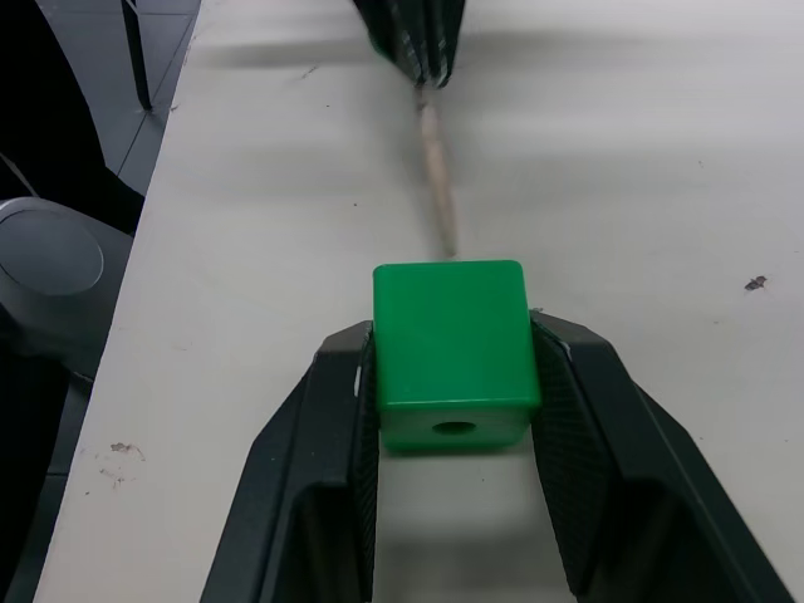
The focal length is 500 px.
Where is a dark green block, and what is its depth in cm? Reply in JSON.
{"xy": [452, 348], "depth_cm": 8.4}
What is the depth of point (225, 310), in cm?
12.2
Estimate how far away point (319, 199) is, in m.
0.14
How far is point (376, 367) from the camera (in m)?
0.09
